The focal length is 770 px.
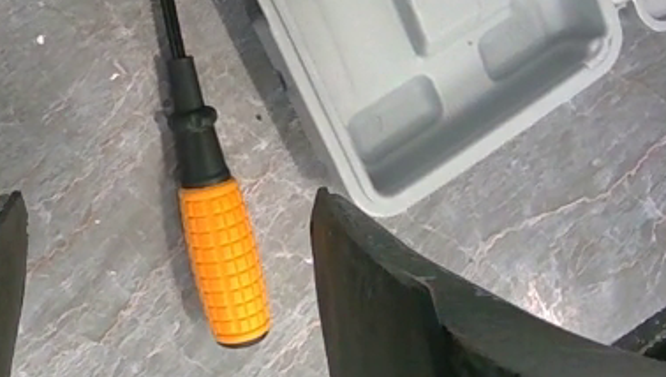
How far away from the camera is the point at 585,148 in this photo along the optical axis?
0.330 meters

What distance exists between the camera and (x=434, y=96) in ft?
0.924

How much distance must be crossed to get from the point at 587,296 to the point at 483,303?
0.862ft

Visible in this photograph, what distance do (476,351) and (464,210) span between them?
9.05 inches

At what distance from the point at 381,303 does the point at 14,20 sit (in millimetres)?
164

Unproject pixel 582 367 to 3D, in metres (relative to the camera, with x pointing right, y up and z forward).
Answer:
(0.022, -0.016, 0.077)

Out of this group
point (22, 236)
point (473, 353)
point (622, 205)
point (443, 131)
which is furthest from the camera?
point (622, 205)

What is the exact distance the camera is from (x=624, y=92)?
0.333 metres

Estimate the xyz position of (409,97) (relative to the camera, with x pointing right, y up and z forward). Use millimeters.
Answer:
(26, 32, 276)

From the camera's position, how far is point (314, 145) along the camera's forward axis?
25.8 centimetres

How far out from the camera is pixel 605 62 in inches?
11.41

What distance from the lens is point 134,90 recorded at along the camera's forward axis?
238 millimetres

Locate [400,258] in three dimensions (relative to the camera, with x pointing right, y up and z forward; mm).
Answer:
(9, -10, 115)

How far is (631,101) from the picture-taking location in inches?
13.23

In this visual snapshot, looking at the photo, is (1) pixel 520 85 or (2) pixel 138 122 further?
(1) pixel 520 85

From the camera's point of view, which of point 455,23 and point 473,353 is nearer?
point 473,353

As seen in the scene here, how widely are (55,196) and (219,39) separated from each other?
0.243ft

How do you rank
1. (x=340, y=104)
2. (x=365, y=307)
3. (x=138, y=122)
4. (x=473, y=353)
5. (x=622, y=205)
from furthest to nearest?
(x=622, y=205)
(x=340, y=104)
(x=138, y=122)
(x=365, y=307)
(x=473, y=353)

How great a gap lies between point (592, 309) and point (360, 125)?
14.4cm

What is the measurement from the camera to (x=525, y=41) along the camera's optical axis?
294mm

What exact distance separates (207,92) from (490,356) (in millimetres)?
186

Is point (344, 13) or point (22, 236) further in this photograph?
point (344, 13)

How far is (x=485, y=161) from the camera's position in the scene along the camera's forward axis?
0.308 meters
